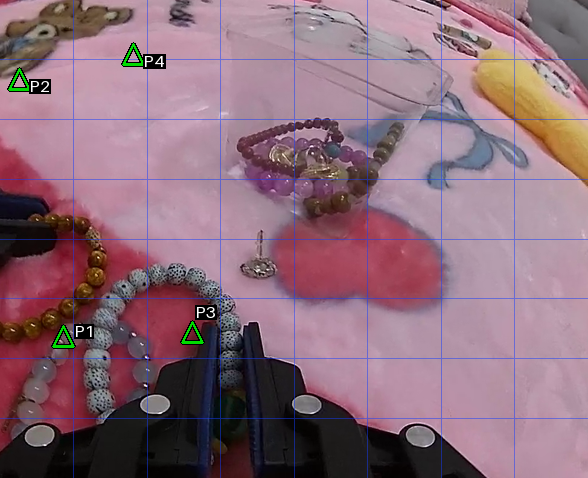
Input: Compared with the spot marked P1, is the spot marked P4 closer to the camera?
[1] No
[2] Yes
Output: [1] No
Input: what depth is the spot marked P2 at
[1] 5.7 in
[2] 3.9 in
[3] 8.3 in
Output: [3] 8.3 in
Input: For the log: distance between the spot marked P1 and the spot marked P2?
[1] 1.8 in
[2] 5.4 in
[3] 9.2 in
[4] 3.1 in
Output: [3] 9.2 in
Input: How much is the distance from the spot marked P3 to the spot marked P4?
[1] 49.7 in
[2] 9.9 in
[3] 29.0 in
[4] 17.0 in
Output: [2] 9.9 in
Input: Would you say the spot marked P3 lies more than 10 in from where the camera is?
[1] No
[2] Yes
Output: [1] No
